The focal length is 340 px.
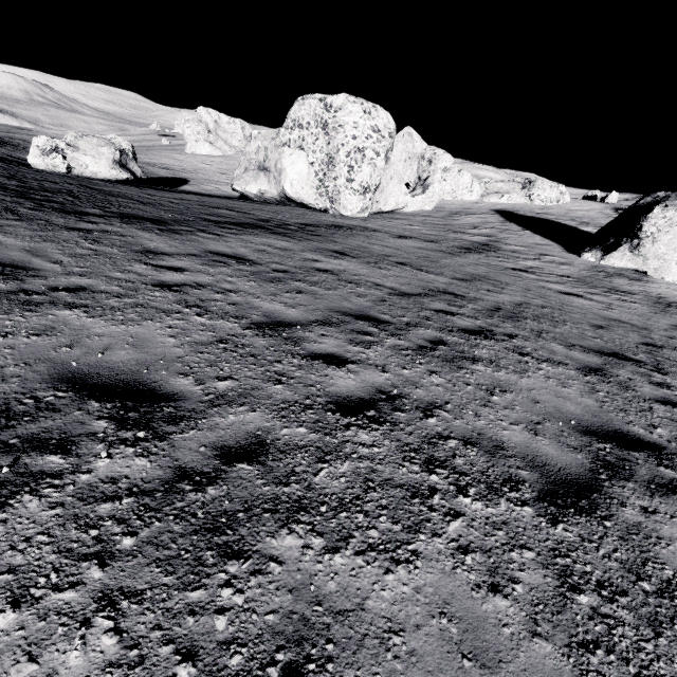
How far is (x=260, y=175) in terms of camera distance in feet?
85.7

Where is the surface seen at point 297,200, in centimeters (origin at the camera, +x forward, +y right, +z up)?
(2447, -294, 998)

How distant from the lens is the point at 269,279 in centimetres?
727

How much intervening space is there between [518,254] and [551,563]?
19.8 m

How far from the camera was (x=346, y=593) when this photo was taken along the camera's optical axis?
202 centimetres

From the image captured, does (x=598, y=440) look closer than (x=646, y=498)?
No

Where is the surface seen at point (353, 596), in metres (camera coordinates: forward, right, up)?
(2.01, 0.09, -1.53)

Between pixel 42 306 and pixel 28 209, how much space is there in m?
6.70

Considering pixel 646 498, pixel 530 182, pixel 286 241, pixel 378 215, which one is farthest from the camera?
pixel 530 182

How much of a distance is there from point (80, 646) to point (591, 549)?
3.38m

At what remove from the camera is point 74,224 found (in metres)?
8.23

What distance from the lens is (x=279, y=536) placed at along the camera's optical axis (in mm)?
2246

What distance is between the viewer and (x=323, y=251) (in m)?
11.3

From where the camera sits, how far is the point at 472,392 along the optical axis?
4.57 metres

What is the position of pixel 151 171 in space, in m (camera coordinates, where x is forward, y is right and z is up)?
(40.75, -22.48, 20.06)

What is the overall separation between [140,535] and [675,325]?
16002 mm

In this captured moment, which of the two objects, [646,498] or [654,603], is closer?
[654,603]

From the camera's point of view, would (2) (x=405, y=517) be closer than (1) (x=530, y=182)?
Yes

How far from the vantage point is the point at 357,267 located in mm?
10109

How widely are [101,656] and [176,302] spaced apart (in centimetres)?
446

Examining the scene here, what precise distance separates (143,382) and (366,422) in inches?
90.1

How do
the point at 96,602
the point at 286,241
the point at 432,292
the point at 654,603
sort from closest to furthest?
the point at 96,602, the point at 654,603, the point at 432,292, the point at 286,241

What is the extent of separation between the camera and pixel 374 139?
21.9 m
